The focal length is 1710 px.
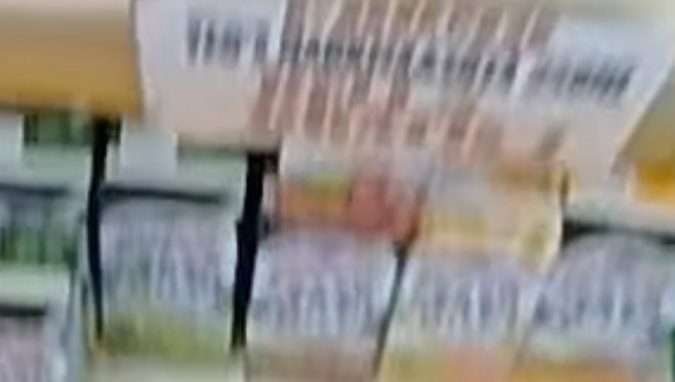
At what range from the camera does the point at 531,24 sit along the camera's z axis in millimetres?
402

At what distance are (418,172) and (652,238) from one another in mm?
108

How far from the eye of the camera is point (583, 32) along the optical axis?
40.3 cm

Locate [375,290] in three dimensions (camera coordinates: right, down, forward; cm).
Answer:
(1.4, 3.8, 66.0)

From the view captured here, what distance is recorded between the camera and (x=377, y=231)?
0.622 meters

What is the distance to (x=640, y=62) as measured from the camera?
41.5 cm

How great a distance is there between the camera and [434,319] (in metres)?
0.682

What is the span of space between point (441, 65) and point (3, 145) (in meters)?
0.256

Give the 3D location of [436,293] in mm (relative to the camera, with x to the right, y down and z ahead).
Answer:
(38, 39, 666)

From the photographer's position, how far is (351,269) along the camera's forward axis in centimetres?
64.6

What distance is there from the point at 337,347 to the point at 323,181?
12.5 centimetres

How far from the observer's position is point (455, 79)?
430 mm

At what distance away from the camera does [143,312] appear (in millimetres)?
686

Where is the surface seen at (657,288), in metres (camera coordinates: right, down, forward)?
(0.121, 0.037, 0.662)

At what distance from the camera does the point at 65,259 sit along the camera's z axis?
0.608 m

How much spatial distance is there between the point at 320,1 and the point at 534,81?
6.1cm

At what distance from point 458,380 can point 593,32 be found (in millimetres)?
336
